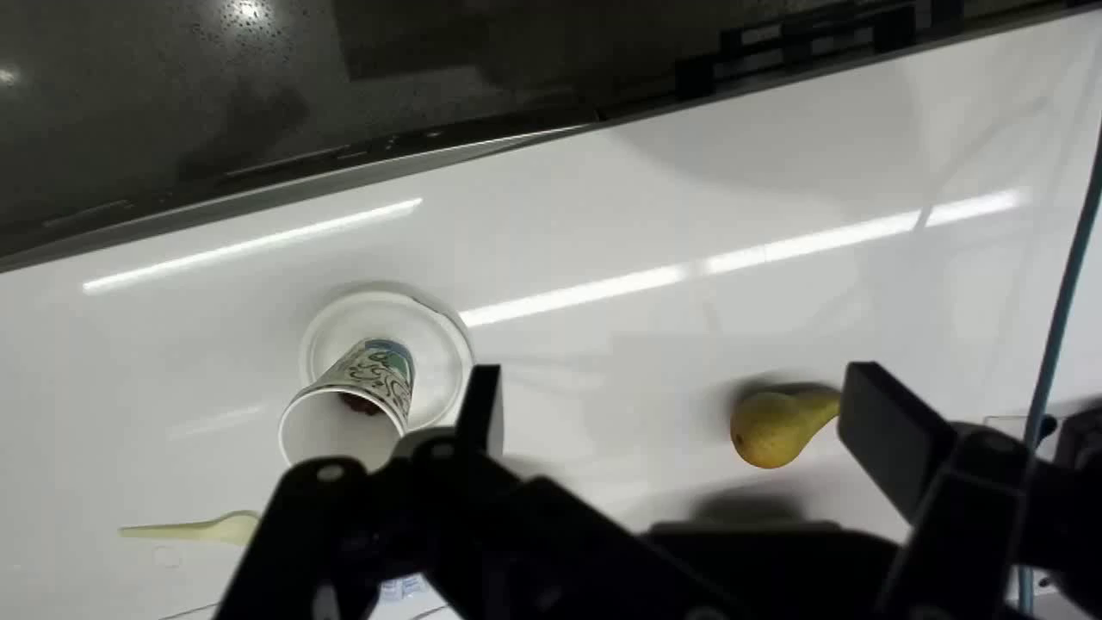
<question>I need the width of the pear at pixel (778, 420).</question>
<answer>77 mm</answer>
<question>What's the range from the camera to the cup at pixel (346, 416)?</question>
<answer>528 mm</answer>
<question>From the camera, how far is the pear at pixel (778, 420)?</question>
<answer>527 mm</answer>
